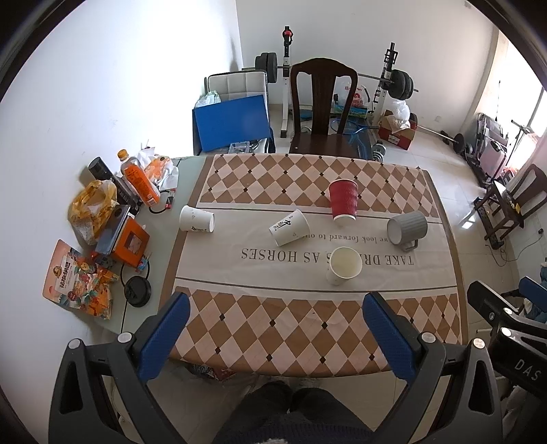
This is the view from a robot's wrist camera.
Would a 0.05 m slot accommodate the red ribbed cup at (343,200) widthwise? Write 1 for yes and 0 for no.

0

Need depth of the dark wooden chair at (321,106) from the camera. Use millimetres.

I'd estimate 1156 mm.

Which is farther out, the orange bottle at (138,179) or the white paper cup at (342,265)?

The orange bottle is the farther one.

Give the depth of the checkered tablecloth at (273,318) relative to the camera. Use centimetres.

Depth: 46.2 cm.

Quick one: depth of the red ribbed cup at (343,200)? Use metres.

I'd say 0.540 m.

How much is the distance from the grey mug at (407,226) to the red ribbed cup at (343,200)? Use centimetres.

Straight line: 19.1 cm.

